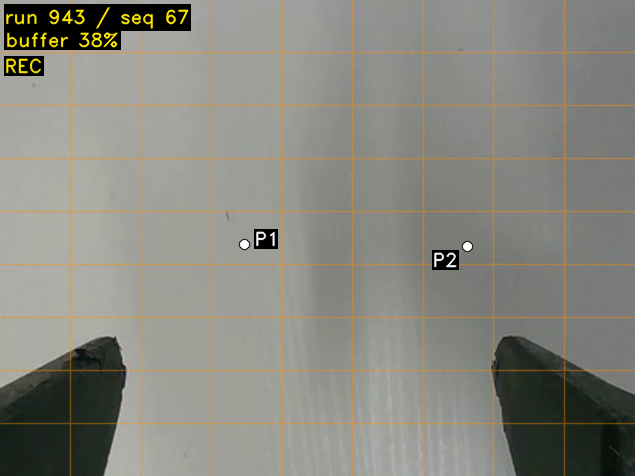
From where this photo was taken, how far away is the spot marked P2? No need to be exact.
about 0.25m

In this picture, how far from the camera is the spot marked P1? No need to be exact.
about 0.29m

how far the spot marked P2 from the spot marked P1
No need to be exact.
about 0.10m

